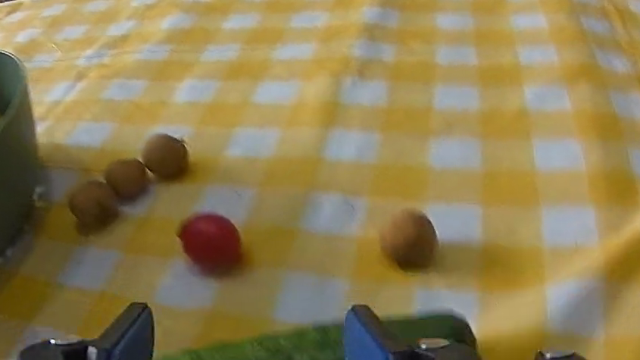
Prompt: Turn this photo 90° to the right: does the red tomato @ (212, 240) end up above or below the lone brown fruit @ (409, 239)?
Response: above

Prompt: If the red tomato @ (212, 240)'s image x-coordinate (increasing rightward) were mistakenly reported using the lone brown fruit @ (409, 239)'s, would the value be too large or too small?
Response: too large

